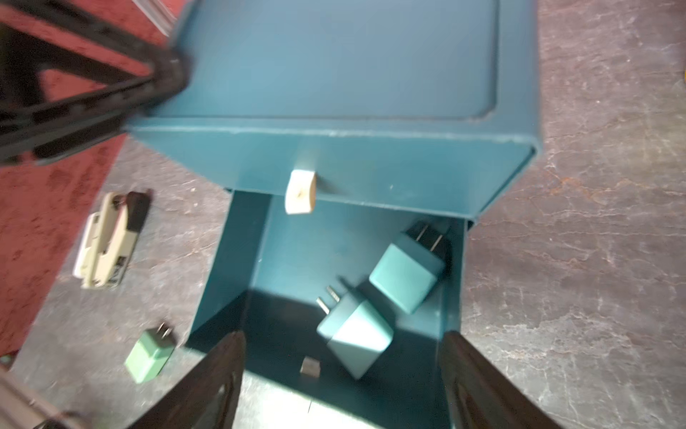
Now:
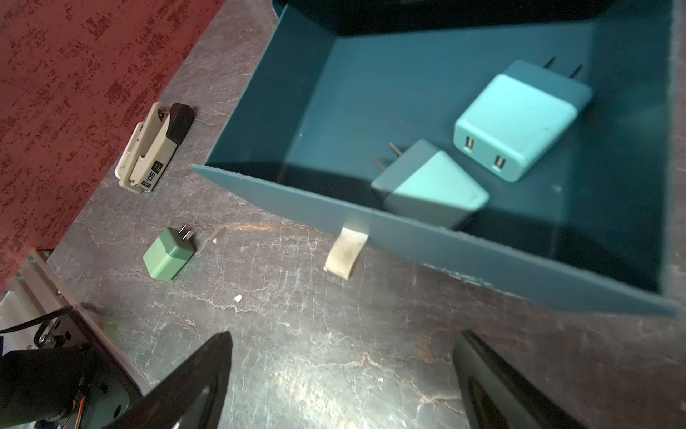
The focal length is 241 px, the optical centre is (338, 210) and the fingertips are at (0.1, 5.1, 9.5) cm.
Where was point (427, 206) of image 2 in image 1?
[354, 350]
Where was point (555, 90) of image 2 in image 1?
[424, 262]
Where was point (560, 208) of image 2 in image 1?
[439, 327]
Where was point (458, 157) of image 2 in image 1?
[376, 297]
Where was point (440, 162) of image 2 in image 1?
[364, 316]
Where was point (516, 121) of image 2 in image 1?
[403, 284]
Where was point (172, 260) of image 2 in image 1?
[155, 362]
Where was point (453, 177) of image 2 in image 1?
[370, 326]
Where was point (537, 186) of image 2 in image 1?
[425, 311]
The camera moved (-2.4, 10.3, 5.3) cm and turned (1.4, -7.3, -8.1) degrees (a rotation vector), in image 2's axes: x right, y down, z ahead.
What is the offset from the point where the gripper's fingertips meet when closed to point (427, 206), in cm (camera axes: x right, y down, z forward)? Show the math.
In image 1: (354, 350)
Lens distortion: small, but non-square pixels can throw off triangulation
Depth by eye ~ 12.1 cm
Right of the camera = (x - centre x) * depth / focal length = (427 - 338) * 12.1 / 241 = 4.5 cm
Down from the camera = (y - centre y) * depth / focal length = (206 - 210) * 12.1 / 241 = -0.2 cm
From the fingertips = (right, down, depth) - fingertips = (4.5, -0.2, 12.1) - (0.1, 5.1, 9.5) = (4.4, -5.3, 2.6) cm
Is that point where the fingertips would close? no
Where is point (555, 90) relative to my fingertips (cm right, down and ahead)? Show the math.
In image 1: (424, 262)
Lens distortion: small
With the camera's turn undone = (424, 262) rotated by (-1.4, 7.3, 8.1) degrees = (452, 286)
Parallax in y = 286 - 90 = 196 px
Pixels from centre = 286 - 210 = 76 px
Depth = (focal length * move down - pixels from centre * move ahead) / parallax = (241 * 10.3 - 76 * 5.3) / 196 = (2482.3 - 402.8) / 196 = 2079.5 / 196 = 10.6 cm
Right of the camera ~ 9.6 cm
Down from the camera ~ -5.0 cm
From the fingertips = (right, down, depth) - fingertips = (9.6, -5.0, 10.6) - (0.1, 5.1, 9.5) = (9.5, -10.1, 1.1) cm
Is that point where the fingertips would close? no
